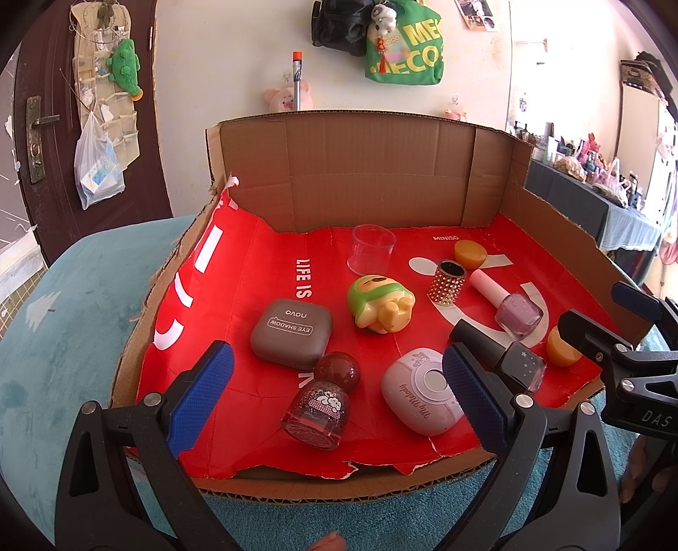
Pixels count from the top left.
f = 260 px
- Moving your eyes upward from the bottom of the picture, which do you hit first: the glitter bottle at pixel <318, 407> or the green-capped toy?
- The glitter bottle
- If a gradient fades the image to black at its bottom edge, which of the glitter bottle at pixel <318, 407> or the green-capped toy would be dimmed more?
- The glitter bottle
